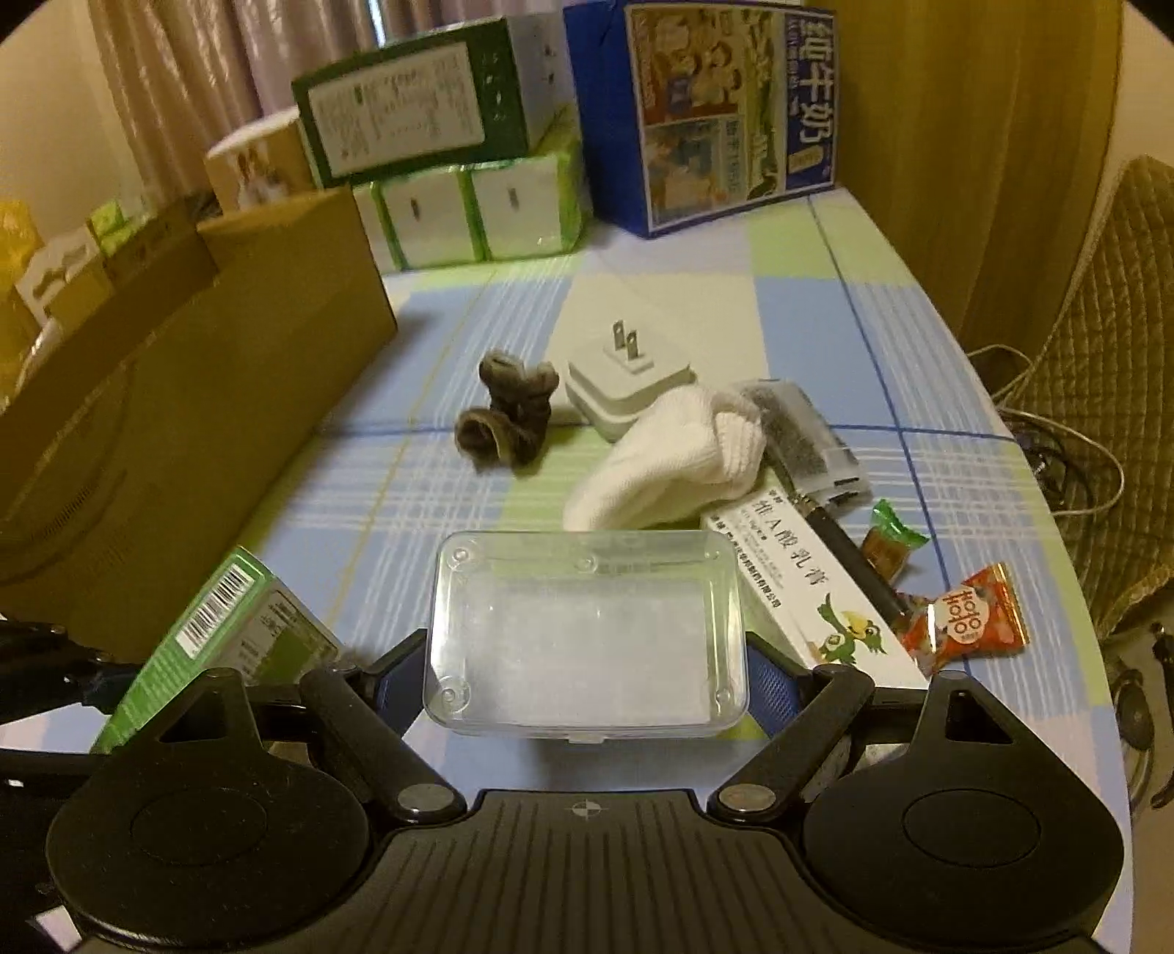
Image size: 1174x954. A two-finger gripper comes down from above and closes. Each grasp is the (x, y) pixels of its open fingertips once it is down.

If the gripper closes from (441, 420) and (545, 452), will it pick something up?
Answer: Yes

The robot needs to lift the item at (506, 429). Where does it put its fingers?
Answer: [[479, 393], [554, 420]]

